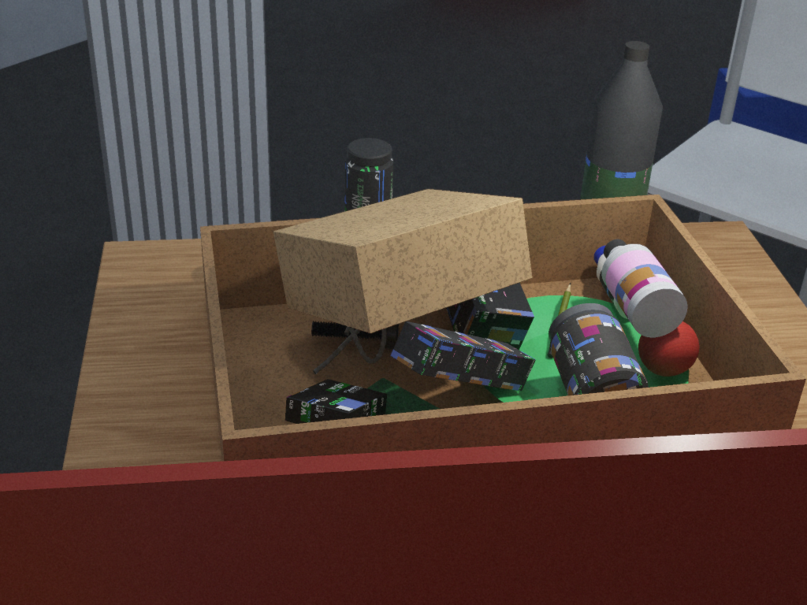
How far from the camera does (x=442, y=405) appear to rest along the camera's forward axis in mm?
1296

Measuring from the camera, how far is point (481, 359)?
3.990 ft

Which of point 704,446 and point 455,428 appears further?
point 455,428

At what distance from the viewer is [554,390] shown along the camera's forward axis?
4.329 ft

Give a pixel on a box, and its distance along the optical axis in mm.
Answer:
[403, 257], 1163 mm

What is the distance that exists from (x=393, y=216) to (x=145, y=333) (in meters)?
0.366

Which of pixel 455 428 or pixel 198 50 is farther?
pixel 198 50

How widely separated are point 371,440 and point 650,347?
1.259 ft

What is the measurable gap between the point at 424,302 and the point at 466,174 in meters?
2.254

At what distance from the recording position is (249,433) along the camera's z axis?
1.066 m

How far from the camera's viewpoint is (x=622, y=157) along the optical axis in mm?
1452

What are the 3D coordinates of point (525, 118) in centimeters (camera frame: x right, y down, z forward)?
(40.5, -61.2, 374.4)

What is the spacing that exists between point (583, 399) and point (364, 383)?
30.0 cm

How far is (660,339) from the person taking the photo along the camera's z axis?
1291mm

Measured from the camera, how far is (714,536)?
100.0 cm

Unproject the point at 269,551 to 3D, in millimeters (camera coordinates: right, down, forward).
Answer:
(-112, 209, 943)

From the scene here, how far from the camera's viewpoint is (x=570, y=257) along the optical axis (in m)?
1.505

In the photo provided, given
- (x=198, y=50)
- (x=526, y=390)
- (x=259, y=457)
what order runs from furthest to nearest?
(x=198, y=50), (x=526, y=390), (x=259, y=457)
